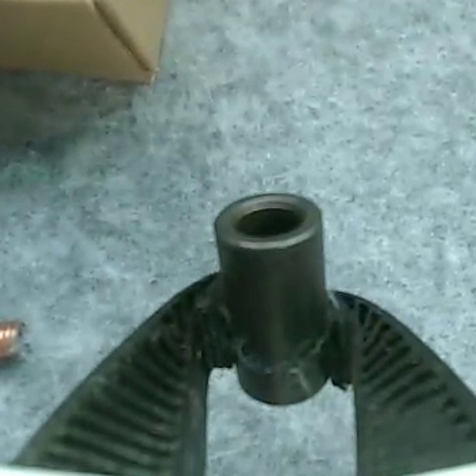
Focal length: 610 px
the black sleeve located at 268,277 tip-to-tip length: 3.8 cm.
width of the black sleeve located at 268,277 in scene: 1.9 cm.
